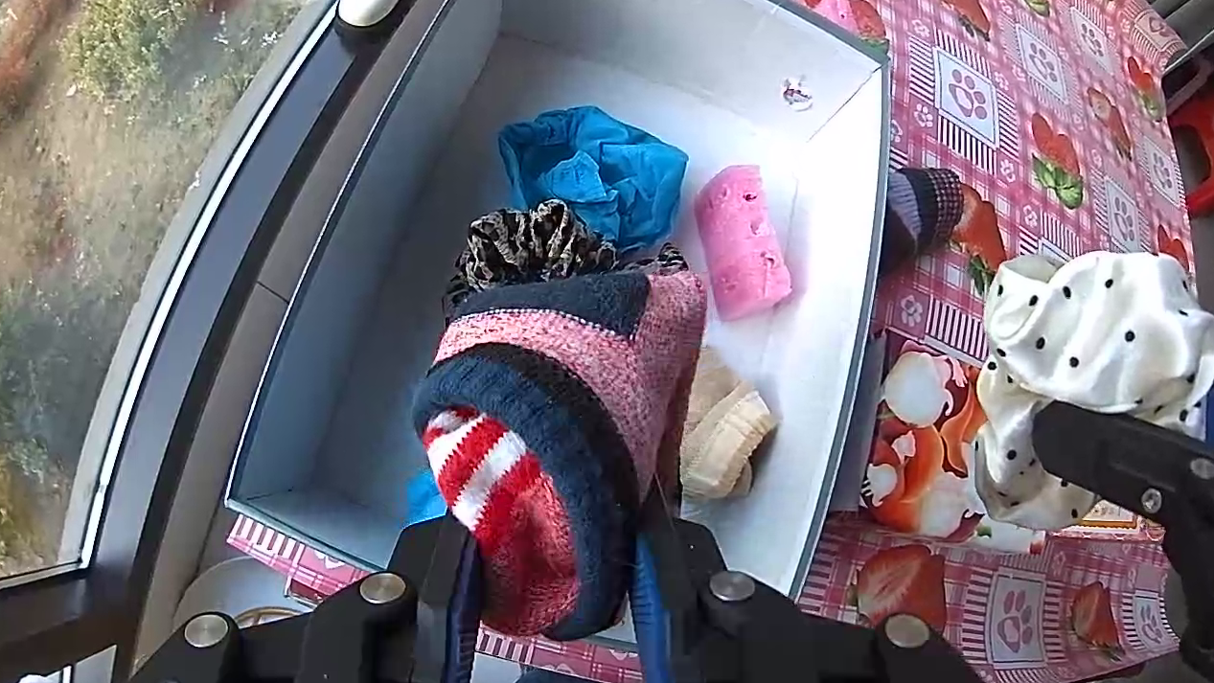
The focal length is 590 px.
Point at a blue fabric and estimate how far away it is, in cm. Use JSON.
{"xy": [618, 177], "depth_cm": 26.9}
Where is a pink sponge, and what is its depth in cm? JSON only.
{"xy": [746, 264], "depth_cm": 26.9}
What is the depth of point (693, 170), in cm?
31.8
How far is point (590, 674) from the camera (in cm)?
24.5
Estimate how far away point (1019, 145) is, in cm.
36.0
